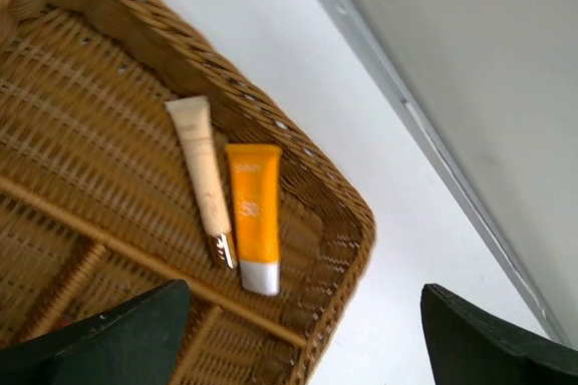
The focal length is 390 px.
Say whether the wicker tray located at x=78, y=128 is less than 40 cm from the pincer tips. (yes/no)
yes
